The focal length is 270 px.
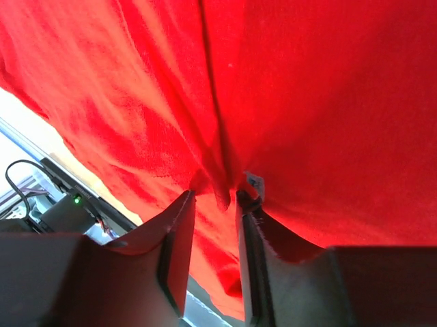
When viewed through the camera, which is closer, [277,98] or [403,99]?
[403,99]

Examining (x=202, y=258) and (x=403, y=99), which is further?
(x=202, y=258)

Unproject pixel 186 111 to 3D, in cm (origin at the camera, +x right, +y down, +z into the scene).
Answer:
(-1.4, -2.3, 11.7)

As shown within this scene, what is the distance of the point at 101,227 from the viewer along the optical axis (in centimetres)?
44.7

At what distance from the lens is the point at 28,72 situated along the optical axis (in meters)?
0.20

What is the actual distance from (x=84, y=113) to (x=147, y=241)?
13.3 centimetres

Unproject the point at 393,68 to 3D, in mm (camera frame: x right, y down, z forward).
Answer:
(43, -23, 65)

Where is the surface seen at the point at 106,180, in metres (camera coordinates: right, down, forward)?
(-0.111, 0.017, 0.262)

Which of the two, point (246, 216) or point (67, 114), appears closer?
point (246, 216)

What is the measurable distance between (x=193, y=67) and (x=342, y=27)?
5.4 cm

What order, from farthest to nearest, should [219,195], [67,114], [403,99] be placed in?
[67,114] → [219,195] → [403,99]

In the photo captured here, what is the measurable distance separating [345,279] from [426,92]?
5.7cm

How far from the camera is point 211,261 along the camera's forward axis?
216 millimetres

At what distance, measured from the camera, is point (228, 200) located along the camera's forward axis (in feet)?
0.46

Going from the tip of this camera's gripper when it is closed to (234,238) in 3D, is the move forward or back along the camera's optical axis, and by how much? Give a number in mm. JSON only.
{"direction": "forward", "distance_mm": 30}

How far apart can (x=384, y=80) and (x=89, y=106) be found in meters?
0.16

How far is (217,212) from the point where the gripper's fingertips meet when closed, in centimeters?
2.3

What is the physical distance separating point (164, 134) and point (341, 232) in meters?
0.10

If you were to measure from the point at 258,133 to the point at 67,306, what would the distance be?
3.43 inches

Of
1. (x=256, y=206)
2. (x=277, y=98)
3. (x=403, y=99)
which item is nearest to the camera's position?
(x=403, y=99)

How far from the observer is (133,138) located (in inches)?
5.89

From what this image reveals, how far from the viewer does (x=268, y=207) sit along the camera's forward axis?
13.5 centimetres

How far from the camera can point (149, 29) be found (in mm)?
100

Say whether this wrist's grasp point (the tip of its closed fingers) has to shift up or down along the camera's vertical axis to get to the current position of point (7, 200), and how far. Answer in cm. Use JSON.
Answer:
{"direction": "down", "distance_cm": 6.9}

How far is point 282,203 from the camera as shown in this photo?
12.7 centimetres

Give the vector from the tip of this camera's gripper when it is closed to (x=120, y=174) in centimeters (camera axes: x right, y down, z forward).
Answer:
(-7.9, -0.9, 7.2)

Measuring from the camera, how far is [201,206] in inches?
6.84
